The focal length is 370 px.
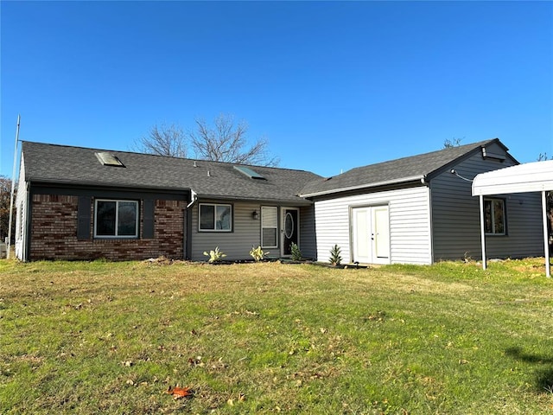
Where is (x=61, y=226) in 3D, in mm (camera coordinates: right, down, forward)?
(-7033, 637, 12094)

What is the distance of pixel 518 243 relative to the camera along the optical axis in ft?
46.7

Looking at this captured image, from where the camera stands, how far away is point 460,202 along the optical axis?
1232 cm

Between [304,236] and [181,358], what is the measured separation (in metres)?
13.1

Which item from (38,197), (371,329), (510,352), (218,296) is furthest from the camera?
(38,197)

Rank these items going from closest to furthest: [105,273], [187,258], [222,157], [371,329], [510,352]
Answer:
[510,352], [371,329], [105,273], [187,258], [222,157]

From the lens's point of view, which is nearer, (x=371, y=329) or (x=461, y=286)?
(x=371, y=329)

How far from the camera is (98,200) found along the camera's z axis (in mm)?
12812

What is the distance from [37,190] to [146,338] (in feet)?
32.8

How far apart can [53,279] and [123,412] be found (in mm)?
7015

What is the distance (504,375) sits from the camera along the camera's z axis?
3.14 m

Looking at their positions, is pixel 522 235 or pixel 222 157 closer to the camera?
pixel 522 235

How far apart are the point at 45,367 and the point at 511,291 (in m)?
7.82

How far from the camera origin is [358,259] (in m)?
13.8

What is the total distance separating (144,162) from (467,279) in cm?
1313

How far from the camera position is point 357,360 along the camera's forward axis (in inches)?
138

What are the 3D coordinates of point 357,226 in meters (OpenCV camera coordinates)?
(3.05, 0.73, 13.94)

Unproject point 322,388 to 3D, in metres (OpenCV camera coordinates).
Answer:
(0.37, 1.43, 2.92)

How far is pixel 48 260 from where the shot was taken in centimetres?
1176

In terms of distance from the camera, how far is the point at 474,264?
431 inches

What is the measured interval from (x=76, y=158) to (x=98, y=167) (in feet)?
3.90

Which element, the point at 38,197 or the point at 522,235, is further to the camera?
the point at 522,235

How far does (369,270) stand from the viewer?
11227 millimetres
